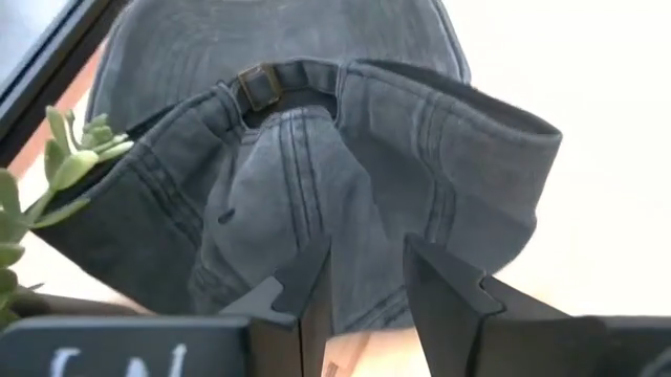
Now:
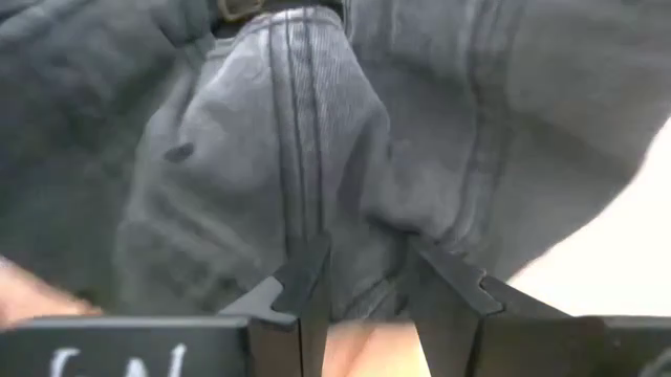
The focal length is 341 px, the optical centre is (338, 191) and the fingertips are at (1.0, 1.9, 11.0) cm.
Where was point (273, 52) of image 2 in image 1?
[282, 141]
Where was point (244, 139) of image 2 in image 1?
[266, 201]
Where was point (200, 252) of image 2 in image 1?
[242, 287]
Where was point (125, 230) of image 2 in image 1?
[196, 273]
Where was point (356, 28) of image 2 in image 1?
[346, 115]
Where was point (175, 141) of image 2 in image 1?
[225, 209]
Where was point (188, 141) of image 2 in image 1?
[232, 207]
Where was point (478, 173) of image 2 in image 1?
[437, 220]
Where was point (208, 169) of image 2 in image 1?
[244, 225]
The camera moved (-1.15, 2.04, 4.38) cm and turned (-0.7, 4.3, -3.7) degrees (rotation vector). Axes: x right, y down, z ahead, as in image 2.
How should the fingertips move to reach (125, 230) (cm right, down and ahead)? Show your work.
In image 1: (196, 273)
Lens distortion: small
Without the rotation = (196, 273) rotated by (0.7, -4.3, 3.7) degrees = (160, 261)
Parallax in x = 160 - 125 = 35 px
Pixels from centre = 160 - 338 = -178 px
Depth = (focal length * move right - pixels from centre * move ahead) / parallax = (341 * (-1.15) - (-178) * 4.38) / 35 = (-392.15 - (-779.64)) / 35 = 387.49 / 35 = 11.1 cm
Right of the camera = (x - centre x) * depth / focal length = (125 - 338) * 11.1 / 341 = -6.9 cm
Down from the camera = (y - centre y) * depth / focal length = (230 - 191) * 11.1 / 341 = 1.3 cm
Offset = (right, down, depth) - fingertips = (-6.9, 1.3, 11.1) - (1.0, 1.9, 11.0) = (-7.9, -0.6, 0.1) cm
Between the fingers? no
